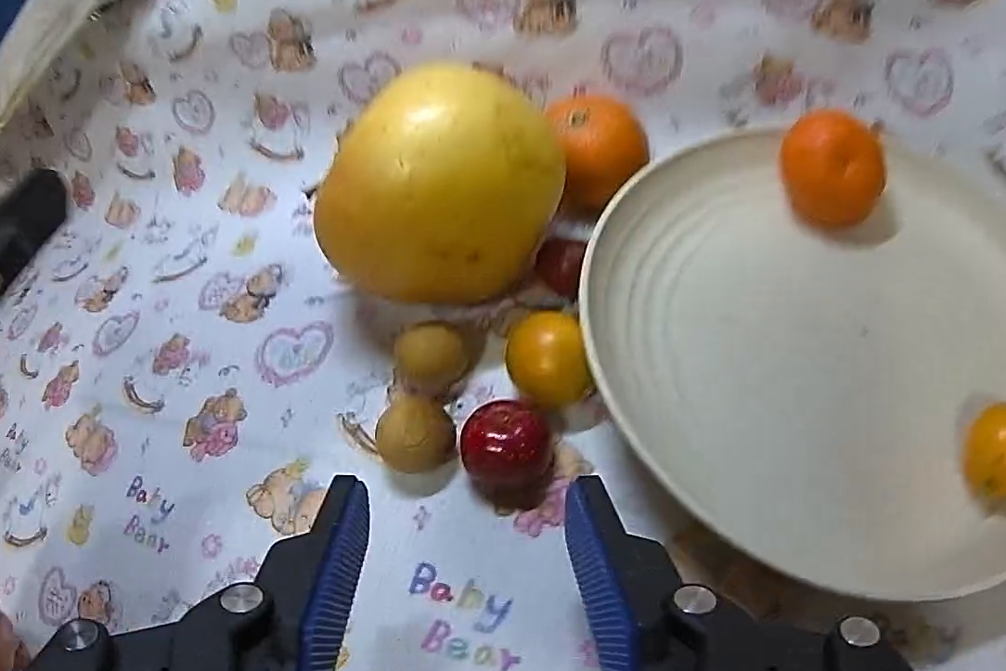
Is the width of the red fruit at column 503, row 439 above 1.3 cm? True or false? true
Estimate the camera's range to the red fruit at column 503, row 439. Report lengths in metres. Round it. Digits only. 0.16
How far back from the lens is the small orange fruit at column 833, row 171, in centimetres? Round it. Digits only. 17
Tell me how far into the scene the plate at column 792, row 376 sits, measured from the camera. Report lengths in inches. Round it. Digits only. 6
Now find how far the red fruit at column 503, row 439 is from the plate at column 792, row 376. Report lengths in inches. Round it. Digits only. 4
